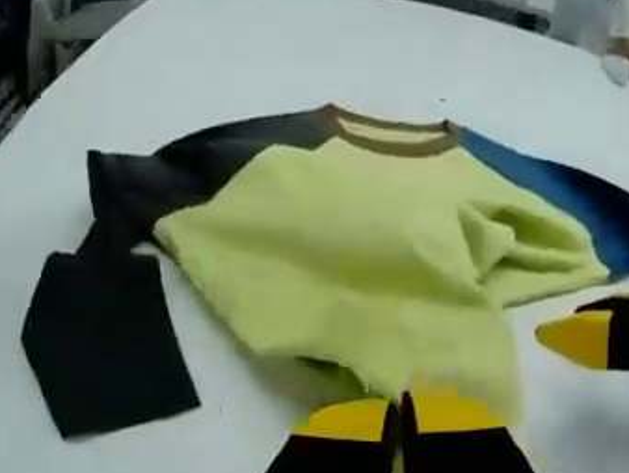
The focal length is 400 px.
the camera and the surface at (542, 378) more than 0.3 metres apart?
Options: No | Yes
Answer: No
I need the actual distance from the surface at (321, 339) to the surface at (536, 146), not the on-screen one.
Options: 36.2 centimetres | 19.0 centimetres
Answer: 36.2 centimetres
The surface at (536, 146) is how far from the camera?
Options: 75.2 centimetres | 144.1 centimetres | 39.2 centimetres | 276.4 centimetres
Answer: 39.2 centimetres
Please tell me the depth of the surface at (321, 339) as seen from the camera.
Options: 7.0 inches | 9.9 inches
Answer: 7.0 inches
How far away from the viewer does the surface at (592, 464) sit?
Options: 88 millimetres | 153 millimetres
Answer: 153 millimetres
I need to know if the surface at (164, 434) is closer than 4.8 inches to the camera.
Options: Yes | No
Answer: No
